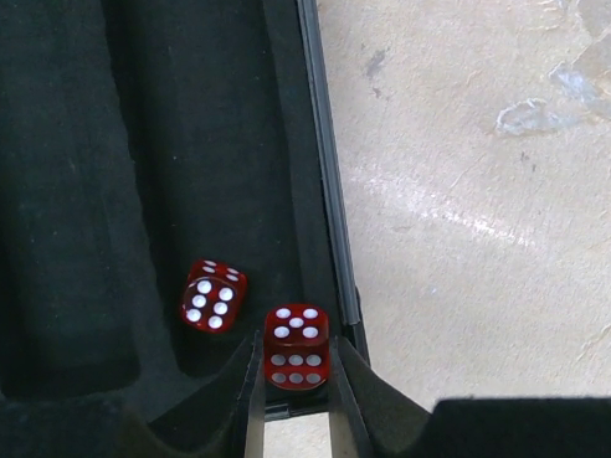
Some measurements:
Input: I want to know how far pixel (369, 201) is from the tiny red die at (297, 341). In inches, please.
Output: 3.1 inches.
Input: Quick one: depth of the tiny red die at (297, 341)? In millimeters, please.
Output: 146 millimeters.
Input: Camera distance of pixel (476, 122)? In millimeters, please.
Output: 206 millimeters.
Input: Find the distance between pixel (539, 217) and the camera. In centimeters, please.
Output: 21.4 centimeters.
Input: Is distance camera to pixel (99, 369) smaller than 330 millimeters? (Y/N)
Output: Y.
